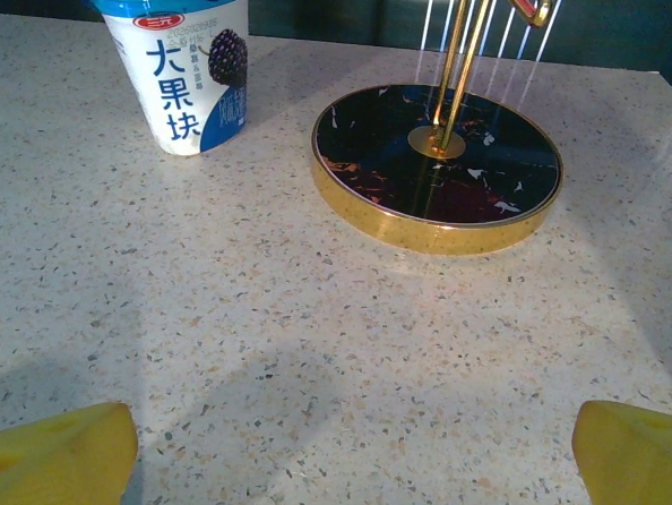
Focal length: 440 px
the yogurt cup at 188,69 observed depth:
24.1 centimeters
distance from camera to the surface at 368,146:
26.7 centimeters
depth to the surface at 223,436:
16.6 centimeters
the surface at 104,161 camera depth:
27.8 centimeters
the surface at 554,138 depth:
32.5 centimeters
